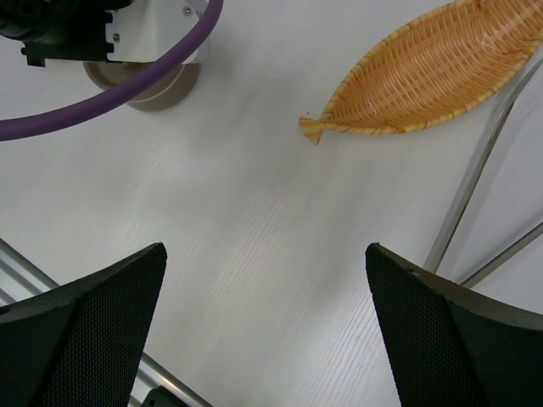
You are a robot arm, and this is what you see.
Prompt: depth of point (257,307)
(Unit: millimetres) Reply in plain English.
Response: The z-distance from the camera to point (257,307) is 356 mm.

Prompt: depth of point (346,61)
(Unit: millimetres) Reply in plain English.
Response: The z-distance from the camera to point (346,61) is 366 mm.

Prompt: depth of point (343,266)
(Unit: millimetres) Reply in plain English.
Response: The z-distance from the camera to point (343,266) is 344 mm.

Prompt: depth of point (243,193)
(Unit: millimetres) Reply in plain English.
Response: The z-distance from the camera to point (243,193) is 372 mm.

Prompt: depth of point (465,281)
(Unit: millimetres) Reply in plain English.
Response: The z-distance from the camera to point (465,281) is 320 mm.

